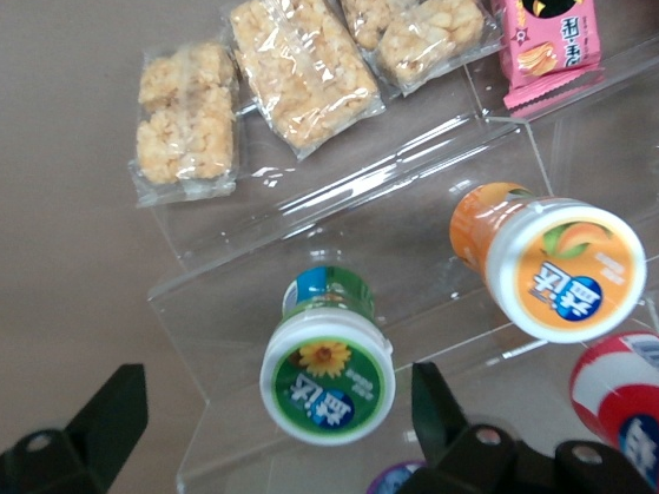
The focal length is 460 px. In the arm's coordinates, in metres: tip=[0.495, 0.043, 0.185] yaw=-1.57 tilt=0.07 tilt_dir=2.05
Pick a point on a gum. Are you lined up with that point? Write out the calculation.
Gum: at (328, 368)
Going straight down, the gripper lands at: (291, 334)
Offset right in the picture ≈ 0.014 m
Offset up in the picture ≈ -0.013 m
Picture right, in the arm's axes = (cos(yaw), sin(yaw)) = (cos(-1.57), sin(-1.57)) = (0.001, -1.000)
Picture up, in the arm's axes = (-sin(yaw), cos(yaw)) = (1.000, 0.001)
Move = offset right * picture right + offset up * picture up = 0.014 * (0.001, -1.000) + (-0.013) * (1.000, 0.001) = (-0.013, -0.014) m
Goal = tip + move = (0.495, 0.043) + (-0.013, -0.014) = (0.482, 0.029) m
Length of the move = sqrt((-0.013)^2 + (-0.014)^2) = 0.019 m
Lined up (within 0.02 m)? 0.019 < 0.02, so yes
